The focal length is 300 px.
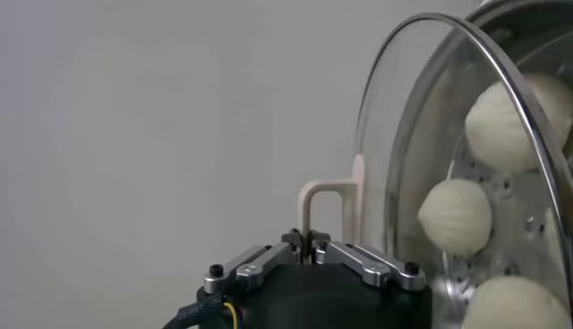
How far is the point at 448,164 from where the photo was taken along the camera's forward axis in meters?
0.346

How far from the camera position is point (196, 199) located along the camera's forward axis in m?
0.546

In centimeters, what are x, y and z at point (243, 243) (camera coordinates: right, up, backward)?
(-8.4, -14.1, -54.5)

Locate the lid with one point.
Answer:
(394, 152)

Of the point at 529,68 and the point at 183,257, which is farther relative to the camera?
the point at 183,257

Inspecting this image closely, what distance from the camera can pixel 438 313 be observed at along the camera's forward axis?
30.8 cm

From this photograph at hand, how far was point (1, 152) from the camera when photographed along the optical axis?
0.557 metres

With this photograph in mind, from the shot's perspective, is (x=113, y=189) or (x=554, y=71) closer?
(x=554, y=71)

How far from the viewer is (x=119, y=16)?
0.560 m

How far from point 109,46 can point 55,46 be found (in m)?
0.105

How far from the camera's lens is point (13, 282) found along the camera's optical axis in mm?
550

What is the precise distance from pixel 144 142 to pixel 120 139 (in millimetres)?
47

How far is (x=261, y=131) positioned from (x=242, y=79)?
0.350 feet

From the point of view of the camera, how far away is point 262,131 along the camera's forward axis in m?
0.547

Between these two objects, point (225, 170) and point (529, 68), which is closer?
point (529, 68)

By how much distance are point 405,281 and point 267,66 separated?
0.481 m

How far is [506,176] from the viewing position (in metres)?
0.260

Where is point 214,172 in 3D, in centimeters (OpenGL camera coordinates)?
(-13.9, -1.1, -54.6)
